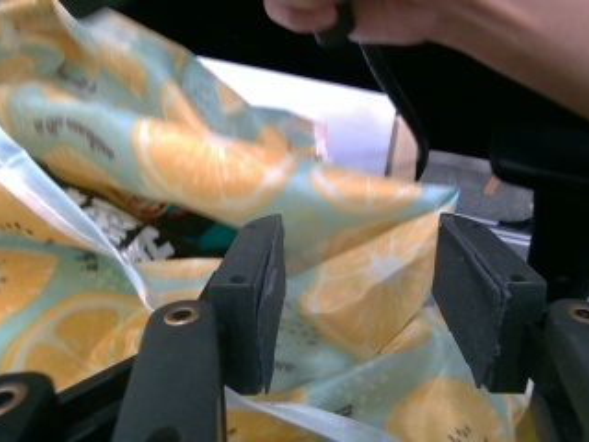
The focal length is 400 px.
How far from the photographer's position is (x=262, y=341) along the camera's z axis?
78mm

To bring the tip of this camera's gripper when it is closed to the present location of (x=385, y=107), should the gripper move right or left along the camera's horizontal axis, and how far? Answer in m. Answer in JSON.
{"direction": "right", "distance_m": 0.074}

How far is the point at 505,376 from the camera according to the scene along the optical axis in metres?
0.073

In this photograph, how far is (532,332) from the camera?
0.067 m

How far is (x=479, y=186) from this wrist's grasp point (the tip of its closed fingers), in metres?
1.451

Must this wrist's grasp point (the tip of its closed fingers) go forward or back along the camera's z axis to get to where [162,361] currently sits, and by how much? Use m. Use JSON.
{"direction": "back", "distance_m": 0.053}

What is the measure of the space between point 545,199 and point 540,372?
1.073ft

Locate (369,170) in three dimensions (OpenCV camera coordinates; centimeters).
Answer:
(6.3, -4.3, 33.3)

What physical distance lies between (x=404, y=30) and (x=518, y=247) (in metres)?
1.191

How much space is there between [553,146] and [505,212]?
3.670 feet

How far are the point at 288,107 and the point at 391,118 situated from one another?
3.99 inches

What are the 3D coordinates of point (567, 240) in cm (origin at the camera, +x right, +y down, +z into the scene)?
(25.1, 1.8, 34.8)

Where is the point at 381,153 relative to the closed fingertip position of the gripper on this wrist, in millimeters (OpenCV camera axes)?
(61, -67, 239)

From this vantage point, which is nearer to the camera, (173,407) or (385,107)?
(173,407)

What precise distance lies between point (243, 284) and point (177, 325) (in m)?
0.013

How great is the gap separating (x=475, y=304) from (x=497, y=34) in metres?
0.205

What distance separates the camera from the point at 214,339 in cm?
6.4

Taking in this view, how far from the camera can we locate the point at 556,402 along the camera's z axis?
6.1 cm

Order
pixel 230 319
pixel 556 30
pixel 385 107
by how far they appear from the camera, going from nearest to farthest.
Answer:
pixel 230 319
pixel 556 30
pixel 385 107

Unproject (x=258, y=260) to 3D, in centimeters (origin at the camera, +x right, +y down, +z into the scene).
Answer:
(-0.7, 0.8, 8.4)

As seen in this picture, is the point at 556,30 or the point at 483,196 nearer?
the point at 556,30

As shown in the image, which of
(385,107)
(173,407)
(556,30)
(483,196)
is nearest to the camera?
(173,407)

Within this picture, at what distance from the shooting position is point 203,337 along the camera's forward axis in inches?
2.51

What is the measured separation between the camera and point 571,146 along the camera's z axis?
12.43 inches

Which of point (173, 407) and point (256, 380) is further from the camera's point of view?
point (256, 380)

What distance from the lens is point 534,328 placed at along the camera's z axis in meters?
0.068

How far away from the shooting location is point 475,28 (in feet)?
0.713
